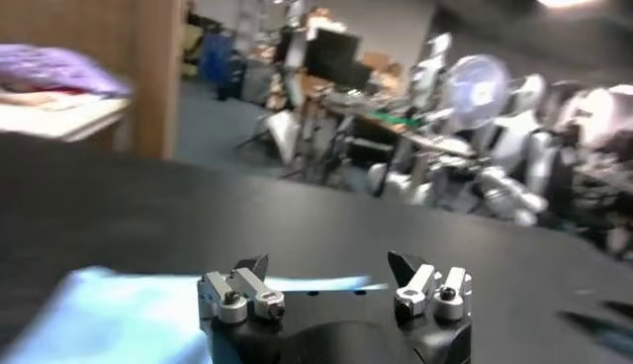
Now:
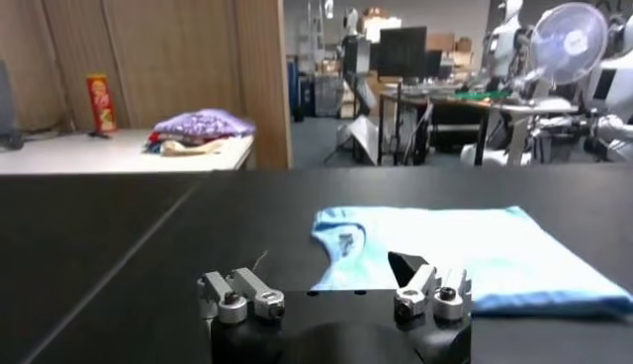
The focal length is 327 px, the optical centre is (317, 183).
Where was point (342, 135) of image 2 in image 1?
[261, 125]
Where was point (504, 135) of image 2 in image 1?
[410, 162]
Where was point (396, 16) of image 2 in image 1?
[342, 22]
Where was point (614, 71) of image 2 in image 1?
[503, 128]
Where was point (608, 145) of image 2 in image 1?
[486, 194]
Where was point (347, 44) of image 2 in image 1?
[283, 33]
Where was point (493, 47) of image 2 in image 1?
[416, 78]
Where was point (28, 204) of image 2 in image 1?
out of view
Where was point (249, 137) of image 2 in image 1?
[117, 101]
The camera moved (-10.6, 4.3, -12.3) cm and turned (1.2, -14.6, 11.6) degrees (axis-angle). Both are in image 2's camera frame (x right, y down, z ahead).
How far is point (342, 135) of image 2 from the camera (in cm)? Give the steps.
In image 1: (261, 125)
Lens distortion: small
Corrected for the turn = (261, 125) rotated by (-1.2, 14.6, -11.6) degrees = (335, 137)
Shift in x = 335 - 342 = -7 px, too small to triangulate
Estimated depth: about 409.7 cm
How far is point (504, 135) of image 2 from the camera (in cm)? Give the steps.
In image 1: (410, 162)
Lens distortion: small
Corrected for the turn = (410, 162) rotated by (-1.2, 14.6, -11.6) degrees = (502, 138)
Shift in y = 138 - 135 = 3 px, too small to triangulate
Estimated depth: about 290.9 cm
